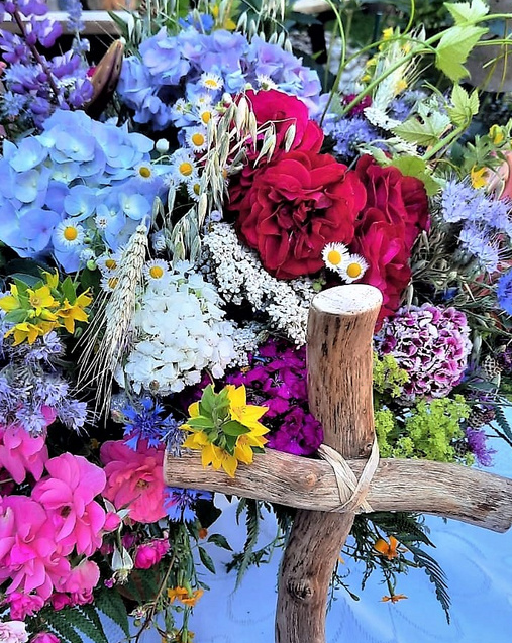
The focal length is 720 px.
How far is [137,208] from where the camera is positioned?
0.69m

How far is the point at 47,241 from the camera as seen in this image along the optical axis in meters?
0.68

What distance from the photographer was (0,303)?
62 centimetres

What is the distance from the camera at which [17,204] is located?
680 mm

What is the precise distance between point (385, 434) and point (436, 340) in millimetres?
108

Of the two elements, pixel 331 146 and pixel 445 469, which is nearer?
pixel 445 469

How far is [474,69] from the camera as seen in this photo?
3.56ft

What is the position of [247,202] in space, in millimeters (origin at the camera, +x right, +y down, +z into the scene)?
(-9, -112, 696)

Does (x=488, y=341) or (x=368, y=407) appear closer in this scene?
(x=368, y=407)

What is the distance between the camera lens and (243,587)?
103 cm

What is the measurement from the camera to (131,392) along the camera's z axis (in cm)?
66

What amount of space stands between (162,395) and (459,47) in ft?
1.46

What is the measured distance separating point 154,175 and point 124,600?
529 millimetres

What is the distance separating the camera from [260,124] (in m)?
0.72

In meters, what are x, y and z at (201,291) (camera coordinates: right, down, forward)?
(-0.05, -0.03, 0.66)

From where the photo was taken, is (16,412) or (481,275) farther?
(481,275)

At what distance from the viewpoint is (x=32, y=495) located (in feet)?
2.18

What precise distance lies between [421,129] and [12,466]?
0.55 m

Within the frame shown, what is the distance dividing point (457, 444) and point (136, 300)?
1.37 ft

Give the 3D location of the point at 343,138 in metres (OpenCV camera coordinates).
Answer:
(0.10, -0.21, 0.85)

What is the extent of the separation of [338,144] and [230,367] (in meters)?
0.31
